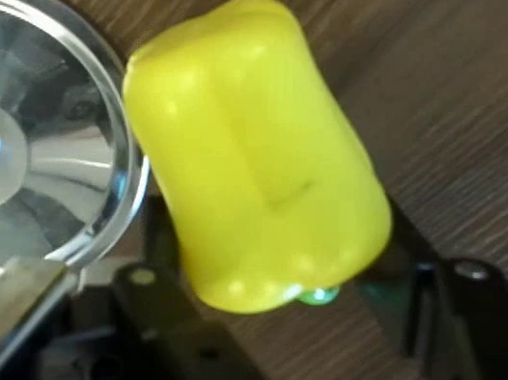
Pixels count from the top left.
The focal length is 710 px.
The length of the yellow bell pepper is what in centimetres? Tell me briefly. Around 6.7 cm long.
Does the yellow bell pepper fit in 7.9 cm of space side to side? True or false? True.
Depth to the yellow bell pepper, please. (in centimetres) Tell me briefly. Around 14.6 cm.
